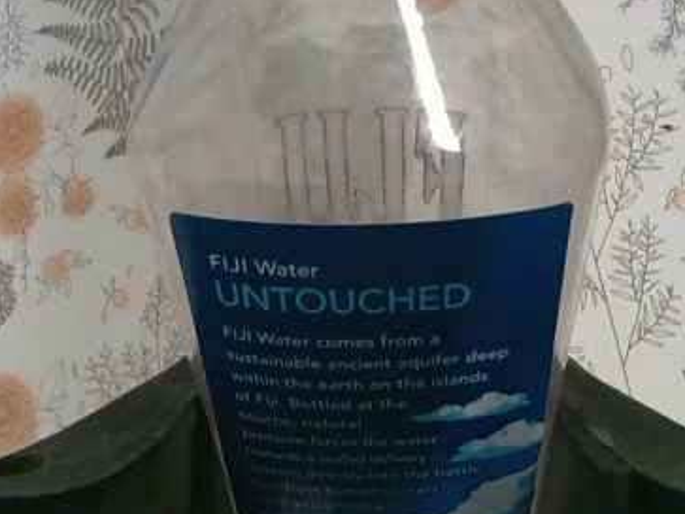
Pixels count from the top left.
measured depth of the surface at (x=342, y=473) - 91 mm
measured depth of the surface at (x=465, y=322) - 78 mm
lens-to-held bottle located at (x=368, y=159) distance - 72 mm
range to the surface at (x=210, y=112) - 75 mm
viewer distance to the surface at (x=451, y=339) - 79 mm
